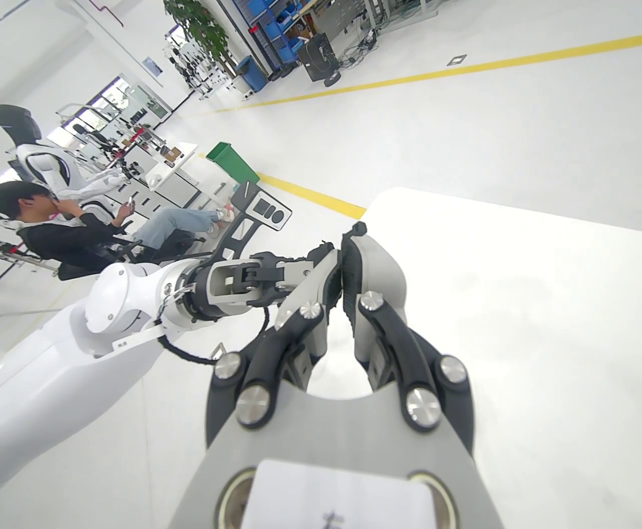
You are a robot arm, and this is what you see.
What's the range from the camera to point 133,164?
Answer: It's about 228.6 cm away.
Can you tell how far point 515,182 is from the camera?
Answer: 115.2 cm or so.
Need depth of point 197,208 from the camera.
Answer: 291.9 cm from the camera.
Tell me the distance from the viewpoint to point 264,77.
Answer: Approximately 448.1 cm.
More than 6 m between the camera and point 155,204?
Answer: No.
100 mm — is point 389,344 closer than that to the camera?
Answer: Yes.
